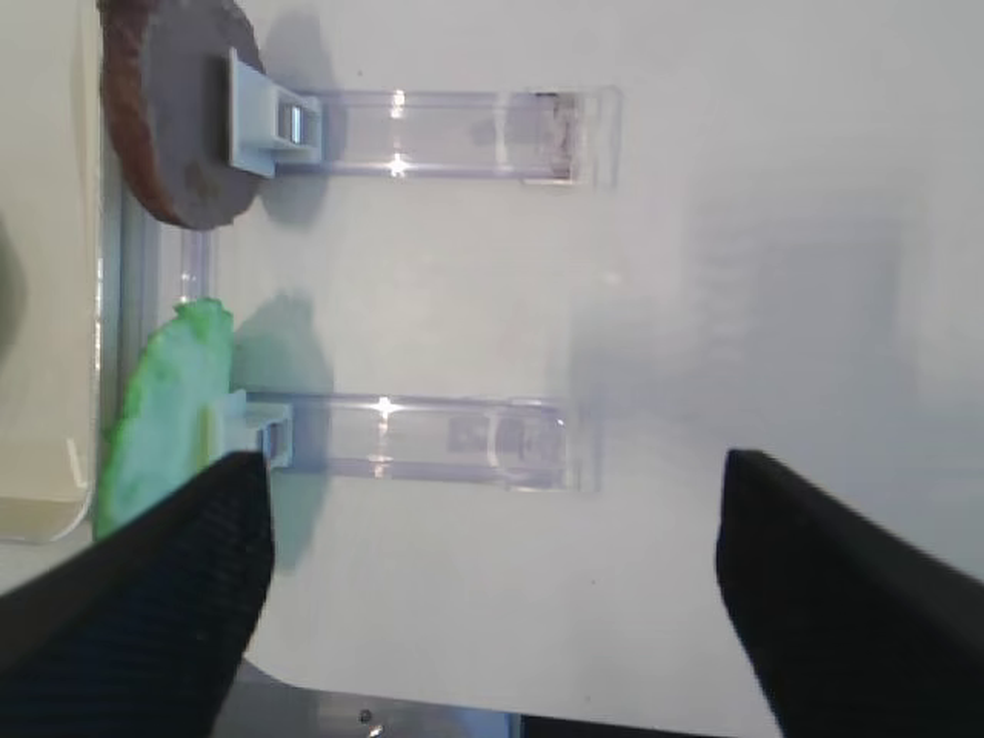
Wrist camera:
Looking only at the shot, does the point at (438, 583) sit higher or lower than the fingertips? Lower.
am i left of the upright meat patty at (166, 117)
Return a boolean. False
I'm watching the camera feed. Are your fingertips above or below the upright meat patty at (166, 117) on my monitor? Below.
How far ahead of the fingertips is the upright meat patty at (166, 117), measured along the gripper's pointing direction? Approx. 137 mm.
